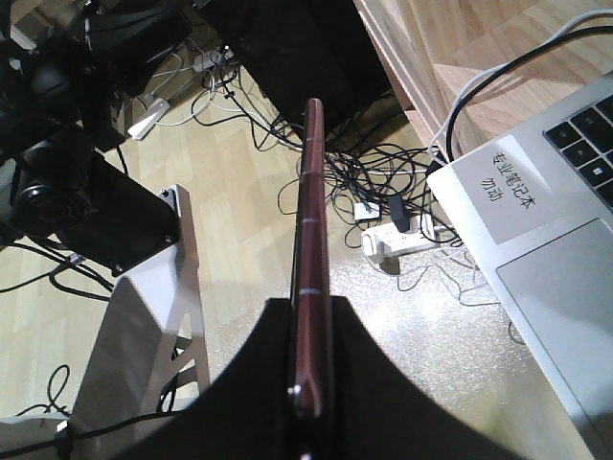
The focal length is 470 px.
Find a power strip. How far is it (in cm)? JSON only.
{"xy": [384, 243], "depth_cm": 126.2}
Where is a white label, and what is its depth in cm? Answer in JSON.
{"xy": [511, 196], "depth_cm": 35.4}
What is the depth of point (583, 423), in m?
0.271
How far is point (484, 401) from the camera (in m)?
1.010
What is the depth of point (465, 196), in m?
0.369
